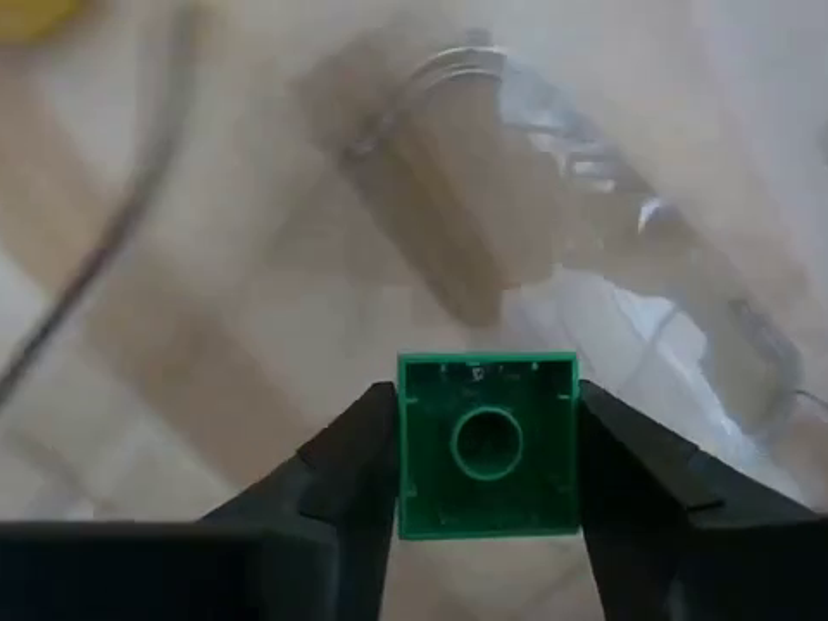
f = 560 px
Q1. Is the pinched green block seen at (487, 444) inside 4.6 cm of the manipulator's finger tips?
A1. yes

